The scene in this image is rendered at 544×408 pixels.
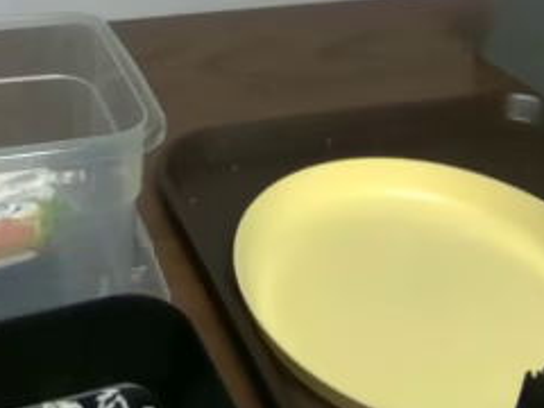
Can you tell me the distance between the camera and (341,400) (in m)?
0.301

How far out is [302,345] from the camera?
12.92 inches

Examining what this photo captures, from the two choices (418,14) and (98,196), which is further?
(418,14)

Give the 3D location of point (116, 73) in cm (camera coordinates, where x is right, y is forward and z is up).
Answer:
(-6.8, 31.2, 5.7)

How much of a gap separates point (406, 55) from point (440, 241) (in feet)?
0.827

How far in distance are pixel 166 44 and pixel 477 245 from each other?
0.295 metres

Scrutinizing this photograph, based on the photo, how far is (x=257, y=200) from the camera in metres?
0.381

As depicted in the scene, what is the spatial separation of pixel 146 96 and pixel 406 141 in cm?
23.9

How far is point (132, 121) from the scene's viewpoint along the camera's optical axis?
28.9 centimetres

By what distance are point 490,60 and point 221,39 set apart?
22.0 cm

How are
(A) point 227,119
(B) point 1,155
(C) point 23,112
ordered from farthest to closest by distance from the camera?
(A) point 227,119, (C) point 23,112, (B) point 1,155

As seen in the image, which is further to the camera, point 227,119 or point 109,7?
point 109,7

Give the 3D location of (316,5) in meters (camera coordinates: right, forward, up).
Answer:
(0.039, 0.677, 0.183)

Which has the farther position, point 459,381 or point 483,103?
point 483,103

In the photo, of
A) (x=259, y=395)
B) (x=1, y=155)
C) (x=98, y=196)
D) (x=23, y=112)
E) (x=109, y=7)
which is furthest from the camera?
(x=109, y=7)

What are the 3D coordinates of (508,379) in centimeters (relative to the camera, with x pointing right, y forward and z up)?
(9.7, 32.9, -7.3)

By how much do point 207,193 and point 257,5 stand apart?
295 mm

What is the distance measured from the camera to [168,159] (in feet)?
1.382

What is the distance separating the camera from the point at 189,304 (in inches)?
13.44

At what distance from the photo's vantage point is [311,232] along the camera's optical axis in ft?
1.282

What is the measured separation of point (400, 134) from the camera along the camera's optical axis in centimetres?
49.2

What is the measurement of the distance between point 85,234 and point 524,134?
1.106 ft

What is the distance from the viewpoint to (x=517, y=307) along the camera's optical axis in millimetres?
366
